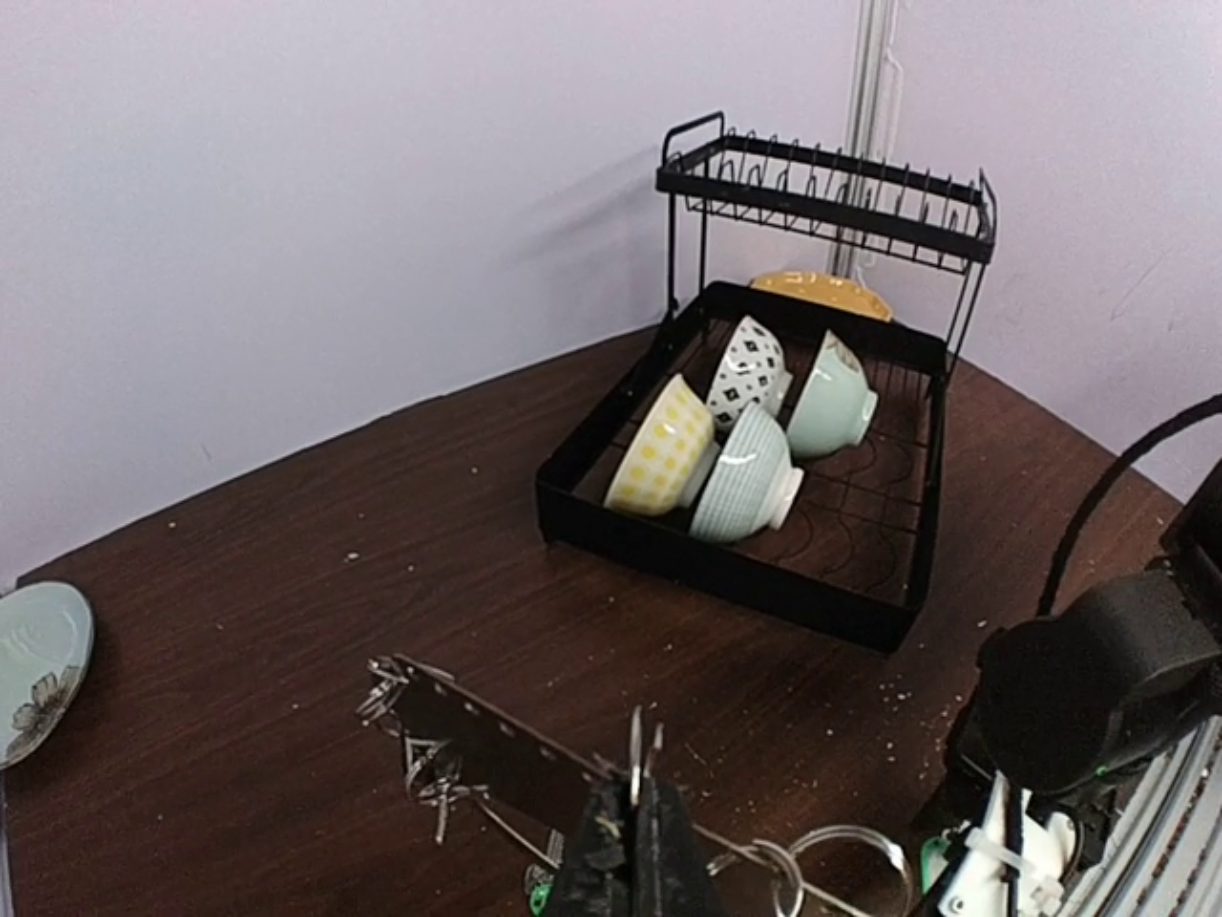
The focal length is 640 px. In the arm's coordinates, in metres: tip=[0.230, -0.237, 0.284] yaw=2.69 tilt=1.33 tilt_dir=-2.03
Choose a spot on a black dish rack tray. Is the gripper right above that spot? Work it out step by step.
Black dish rack tray: pixel (854, 597)
Where the gripper would land: below the image
Offset right in the image ≈ 0.142 m
Offset up in the image ≈ 0.212 m
Image right, in the arm's axes = (cos(yaw), sin(yaw)) = (cos(2.69), sin(2.69)) = (-0.900, 0.436)
Image up, in the arm's axes = (-sin(yaw), cos(yaw)) = (-0.436, -0.900)
Move = offset right × image right + offset up × image up = 0.142 × (-0.900, 0.436) + 0.212 × (-0.436, -0.900) = (-0.220, -0.129) m
Goal = tip + move = (0.230, -0.237) + (-0.220, -0.129) = (0.010, -0.366) m
Distance to move = √((-0.220)² + (-0.129)²) = 0.255 m
Lined up (within 0.02 m)? 0.255 ≥ 0.02, so no
